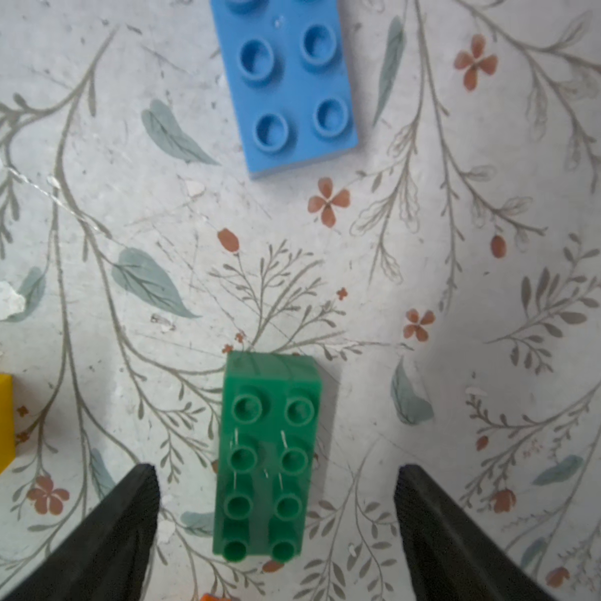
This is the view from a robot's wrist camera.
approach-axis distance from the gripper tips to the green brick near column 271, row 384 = 2.1 cm
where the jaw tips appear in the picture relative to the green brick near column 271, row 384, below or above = below
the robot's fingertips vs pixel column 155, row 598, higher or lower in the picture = higher
